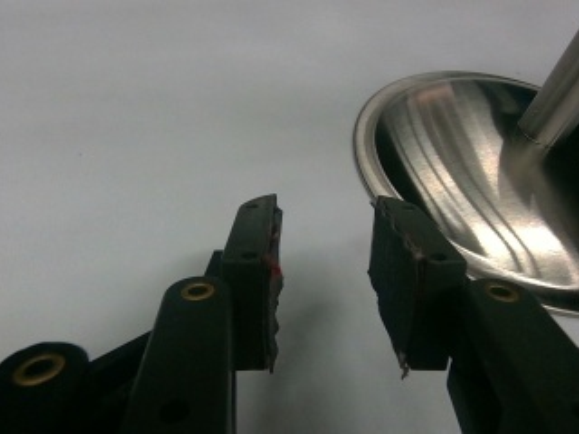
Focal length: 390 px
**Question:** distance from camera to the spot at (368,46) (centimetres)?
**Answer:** 24.0

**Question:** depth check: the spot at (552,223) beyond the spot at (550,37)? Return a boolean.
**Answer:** False

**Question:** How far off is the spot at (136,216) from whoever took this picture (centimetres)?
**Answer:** 14.4

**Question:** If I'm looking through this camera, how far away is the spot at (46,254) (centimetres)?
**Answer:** 13.0

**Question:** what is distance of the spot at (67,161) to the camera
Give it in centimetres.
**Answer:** 15.8

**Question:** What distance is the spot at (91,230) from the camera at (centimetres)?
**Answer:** 13.8

